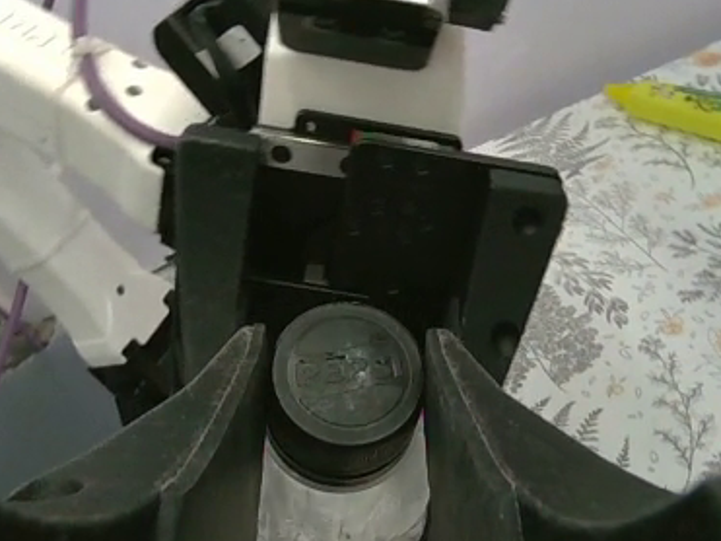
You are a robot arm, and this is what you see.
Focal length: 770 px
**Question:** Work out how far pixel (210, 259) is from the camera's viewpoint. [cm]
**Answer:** ~20.6 cm

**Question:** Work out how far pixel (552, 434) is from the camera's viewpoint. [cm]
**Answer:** ~9.2 cm

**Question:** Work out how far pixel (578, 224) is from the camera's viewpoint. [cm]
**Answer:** ~66.8 cm

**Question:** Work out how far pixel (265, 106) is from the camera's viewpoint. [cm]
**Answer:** ~22.1 cm

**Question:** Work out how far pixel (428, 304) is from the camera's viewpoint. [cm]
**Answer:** ~23.7 cm

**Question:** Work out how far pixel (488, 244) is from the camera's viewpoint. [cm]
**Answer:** ~20.6 cm

